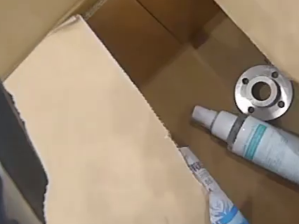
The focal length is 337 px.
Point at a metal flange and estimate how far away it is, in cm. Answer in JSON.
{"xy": [262, 90], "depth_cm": 32.1}
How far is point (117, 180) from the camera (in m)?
0.198
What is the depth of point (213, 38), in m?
0.357
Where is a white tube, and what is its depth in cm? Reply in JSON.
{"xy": [259, 142], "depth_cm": 29.9}
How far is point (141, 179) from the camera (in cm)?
19.4
